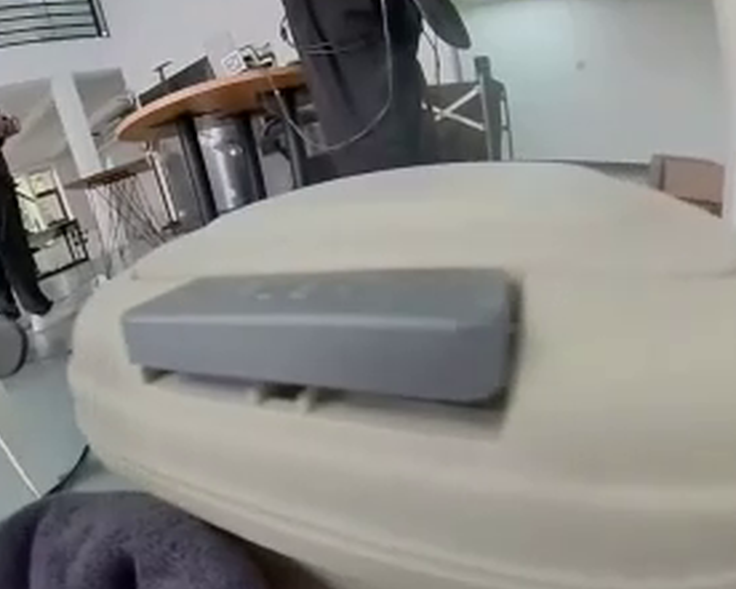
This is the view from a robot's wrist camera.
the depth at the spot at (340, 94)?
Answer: Approx. 117 cm.
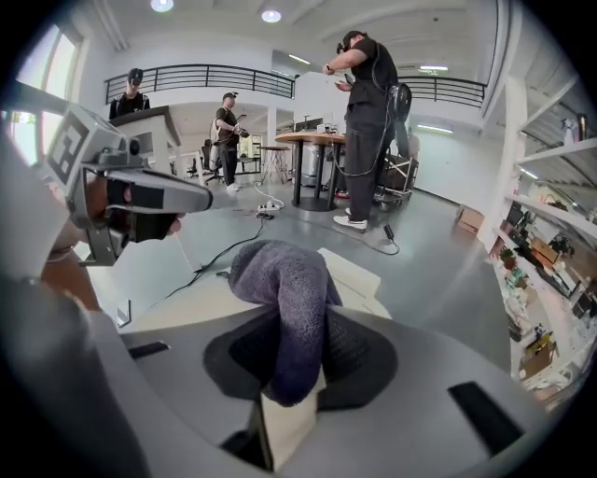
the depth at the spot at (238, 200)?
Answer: Approx. 177 cm.
